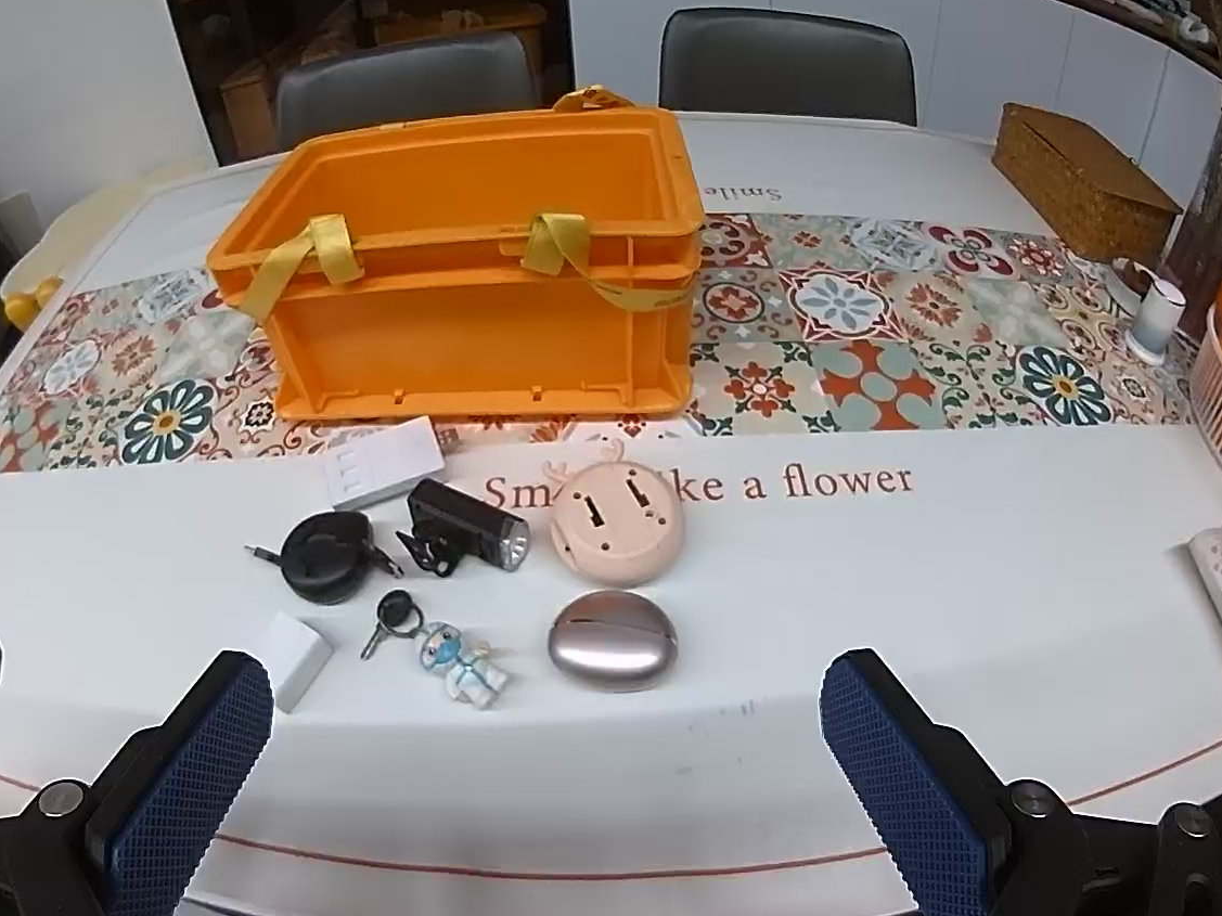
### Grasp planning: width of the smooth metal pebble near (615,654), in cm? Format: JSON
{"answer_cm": 6.3}

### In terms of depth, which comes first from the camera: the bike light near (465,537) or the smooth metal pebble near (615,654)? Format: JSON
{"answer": "smooth metal pebble"}

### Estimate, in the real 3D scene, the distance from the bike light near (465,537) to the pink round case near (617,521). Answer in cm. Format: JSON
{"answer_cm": 8.4}

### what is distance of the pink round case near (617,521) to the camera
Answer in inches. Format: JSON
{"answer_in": 13.8}

